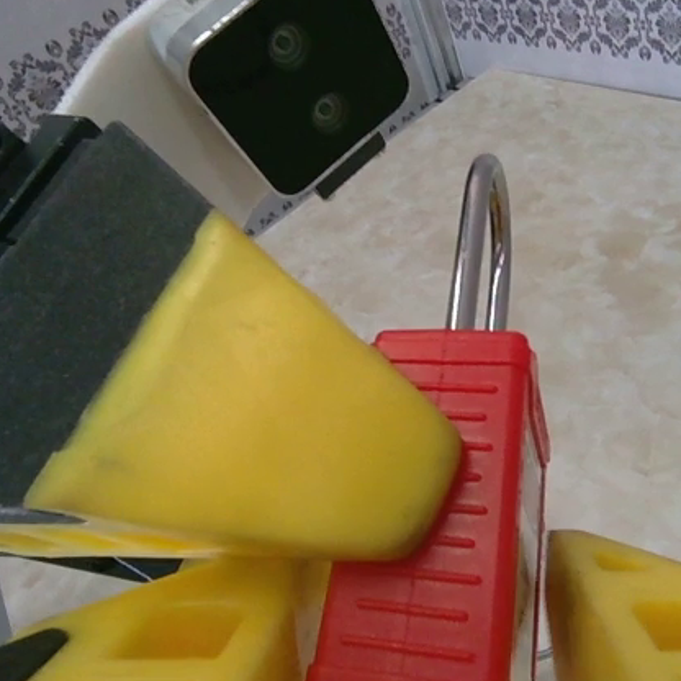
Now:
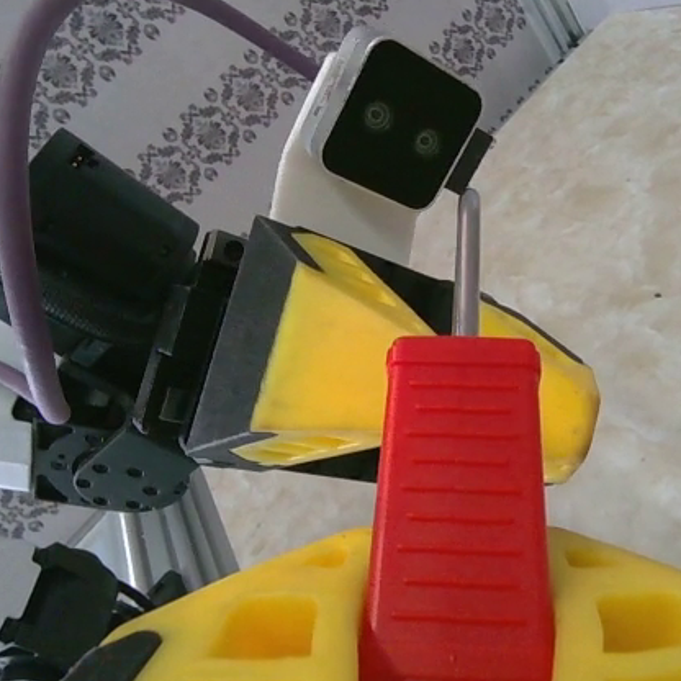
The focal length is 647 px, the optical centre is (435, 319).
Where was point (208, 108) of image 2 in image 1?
[48, 63]
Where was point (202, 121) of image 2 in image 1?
[37, 76]
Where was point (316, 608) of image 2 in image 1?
on the gripper
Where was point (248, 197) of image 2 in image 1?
hidden
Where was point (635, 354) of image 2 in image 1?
hidden
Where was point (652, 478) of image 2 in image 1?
hidden
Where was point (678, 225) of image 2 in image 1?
[531, 293]
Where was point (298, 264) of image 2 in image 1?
moved
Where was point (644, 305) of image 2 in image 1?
hidden
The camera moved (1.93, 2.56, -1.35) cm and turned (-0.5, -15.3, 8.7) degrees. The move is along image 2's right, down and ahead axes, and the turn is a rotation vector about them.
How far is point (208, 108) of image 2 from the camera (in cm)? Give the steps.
Same point in image 1: (48, 63)
Lens distortion: small
Corrected for the turn = (48, 63) rotated by (0.5, 15.3, -8.7) degrees = (224, 129)
Parallax in y = 129 - 108 = 21 px
Pixels from centre = 129 - 319 = -190 px
Depth = (focal length * move down - pixels from centre * move ahead) / parallax = (647 * 2.56 - (-190) * (-1.35)) / 21 = (1656.32 - 256.5) / 21 = 1399.82 / 21 = 66.7 cm
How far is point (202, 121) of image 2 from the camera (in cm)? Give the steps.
Same point in image 1: (37, 76)
Lens distortion: small
Corrected for the turn = (37, 76) rotated by (0.5, 15.3, -8.7) degrees = (217, 142)
Parallax in y = 142 - 121 = 21 px
Pixels from centre = 142 - 319 = -177 px
Depth = (focal length * move down - pixels from centre * move ahead) / parallax = (647 * 2.56 - (-177) * (-1.35)) / 21 = (1656.32 - 238.95) / 21 = 1417.37 / 21 = 67.5 cm
